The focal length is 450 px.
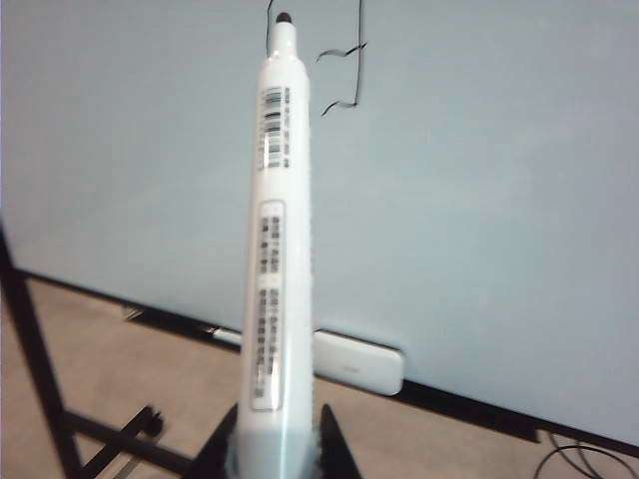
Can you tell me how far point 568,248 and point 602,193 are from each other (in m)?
0.06

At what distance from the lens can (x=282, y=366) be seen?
8.7 centimetres

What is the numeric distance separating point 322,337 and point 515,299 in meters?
0.24

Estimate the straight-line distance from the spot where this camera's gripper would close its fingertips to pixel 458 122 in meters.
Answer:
0.41

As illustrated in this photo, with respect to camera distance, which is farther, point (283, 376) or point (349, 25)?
point (349, 25)

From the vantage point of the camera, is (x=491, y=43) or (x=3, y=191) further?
(x=3, y=191)

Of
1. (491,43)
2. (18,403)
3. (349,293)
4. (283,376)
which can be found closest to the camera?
(283,376)

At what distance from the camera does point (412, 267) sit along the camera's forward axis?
21.01 inches

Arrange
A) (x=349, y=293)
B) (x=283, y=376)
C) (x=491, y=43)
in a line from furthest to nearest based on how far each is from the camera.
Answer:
(x=349, y=293) → (x=491, y=43) → (x=283, y=376)

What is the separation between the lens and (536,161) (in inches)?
17.28

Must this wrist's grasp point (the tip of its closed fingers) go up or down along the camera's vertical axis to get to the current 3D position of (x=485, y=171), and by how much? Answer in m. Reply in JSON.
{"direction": "up", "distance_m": 0.105}

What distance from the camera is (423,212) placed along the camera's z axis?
1.645 feet

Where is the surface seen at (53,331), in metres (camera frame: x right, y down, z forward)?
(-1.083, 0.374, 1.819)

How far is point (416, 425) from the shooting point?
1.40 m

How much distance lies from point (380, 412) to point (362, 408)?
0.06 meters

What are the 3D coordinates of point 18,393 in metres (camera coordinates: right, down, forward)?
(-1.016, 0.516, 1.504)

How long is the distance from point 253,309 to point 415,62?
411 mm

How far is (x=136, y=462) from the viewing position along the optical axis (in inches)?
50.09

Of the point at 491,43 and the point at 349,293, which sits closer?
the point at 491,43

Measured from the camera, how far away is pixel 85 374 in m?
1.59

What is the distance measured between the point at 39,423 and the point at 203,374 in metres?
0.50

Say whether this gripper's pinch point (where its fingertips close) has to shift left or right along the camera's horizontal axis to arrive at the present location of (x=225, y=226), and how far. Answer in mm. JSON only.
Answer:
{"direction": "left", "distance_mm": 127}

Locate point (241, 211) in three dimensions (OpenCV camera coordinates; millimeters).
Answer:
(-111, -36, 597)

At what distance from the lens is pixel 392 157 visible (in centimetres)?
49.0

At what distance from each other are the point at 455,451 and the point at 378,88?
1.20m

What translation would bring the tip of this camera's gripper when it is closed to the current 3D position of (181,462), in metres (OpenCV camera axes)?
(-0.272, 0.401, 0.794)

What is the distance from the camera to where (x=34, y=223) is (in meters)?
0.77
